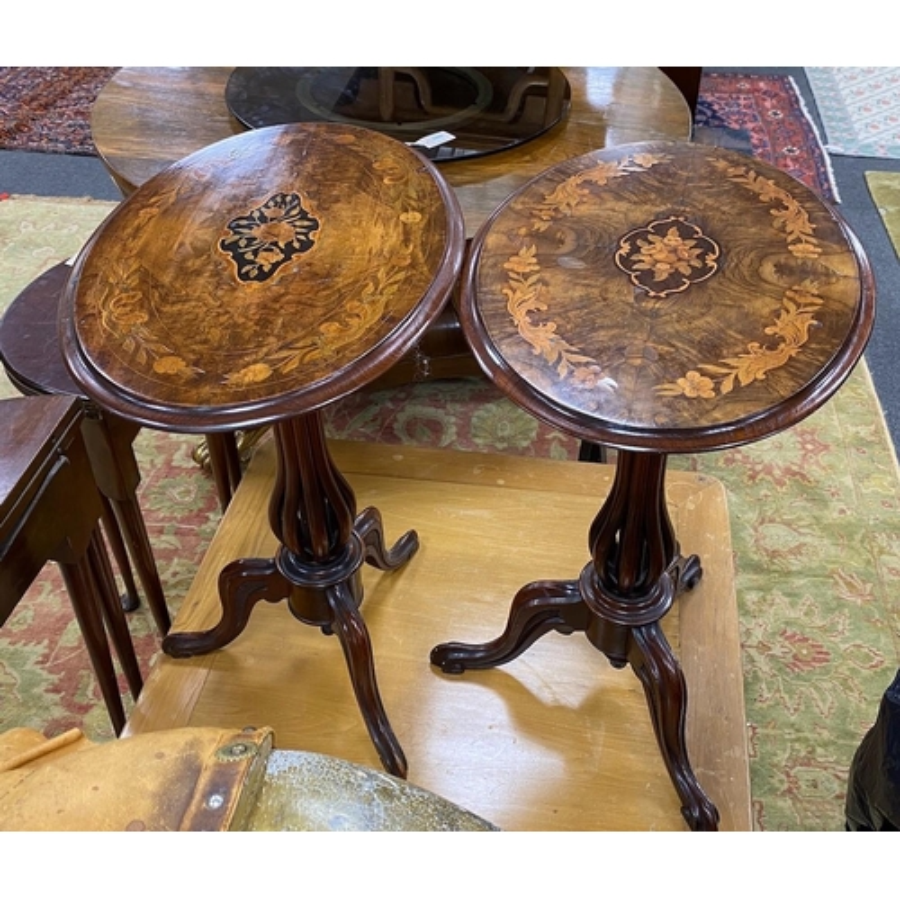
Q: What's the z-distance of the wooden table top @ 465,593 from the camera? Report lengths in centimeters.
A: approx. 213.6 centimeters
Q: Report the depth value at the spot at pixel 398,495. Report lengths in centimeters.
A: approx. 230.2 centimeters
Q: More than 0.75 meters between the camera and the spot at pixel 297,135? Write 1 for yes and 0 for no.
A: 1
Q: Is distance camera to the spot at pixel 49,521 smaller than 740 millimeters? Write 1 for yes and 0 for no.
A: 0
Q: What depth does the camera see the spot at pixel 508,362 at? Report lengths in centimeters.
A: approx. 149.1 centimeters
